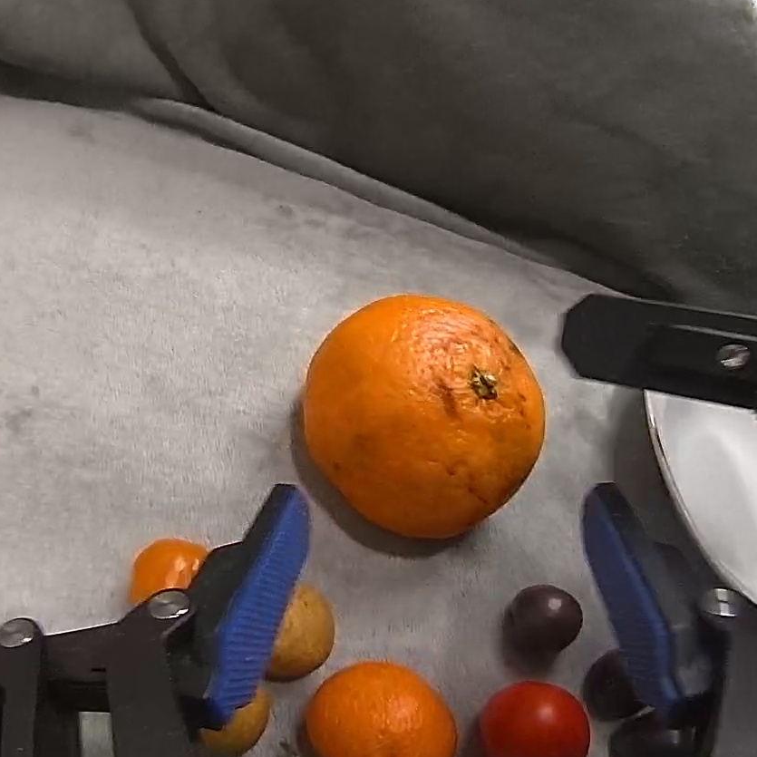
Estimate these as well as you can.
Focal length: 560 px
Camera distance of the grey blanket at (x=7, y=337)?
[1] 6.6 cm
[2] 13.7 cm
2
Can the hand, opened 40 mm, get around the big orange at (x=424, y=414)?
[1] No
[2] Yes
1
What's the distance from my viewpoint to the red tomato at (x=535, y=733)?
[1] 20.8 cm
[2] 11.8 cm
2
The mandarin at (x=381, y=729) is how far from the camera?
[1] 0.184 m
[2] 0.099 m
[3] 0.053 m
2
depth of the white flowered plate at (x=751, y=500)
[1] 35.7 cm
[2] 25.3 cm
2
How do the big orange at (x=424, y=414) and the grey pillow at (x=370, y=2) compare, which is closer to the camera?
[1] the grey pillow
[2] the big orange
2
